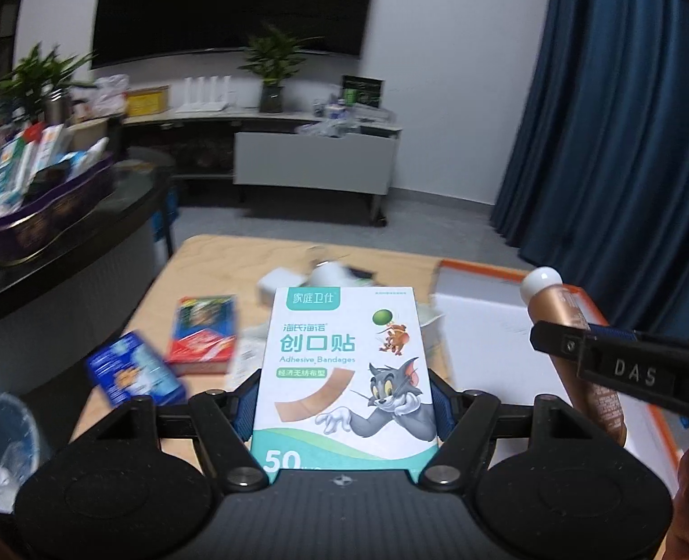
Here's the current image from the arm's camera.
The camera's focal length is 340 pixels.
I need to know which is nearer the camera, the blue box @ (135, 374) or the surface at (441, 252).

The blue box @ (135, 374).

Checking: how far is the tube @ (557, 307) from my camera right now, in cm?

17.9 cm.

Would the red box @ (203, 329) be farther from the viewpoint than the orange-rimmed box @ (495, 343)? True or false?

False.

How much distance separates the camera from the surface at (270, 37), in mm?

1141 mm.

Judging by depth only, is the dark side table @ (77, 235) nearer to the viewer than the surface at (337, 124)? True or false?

True.

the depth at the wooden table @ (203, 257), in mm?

427 mm.

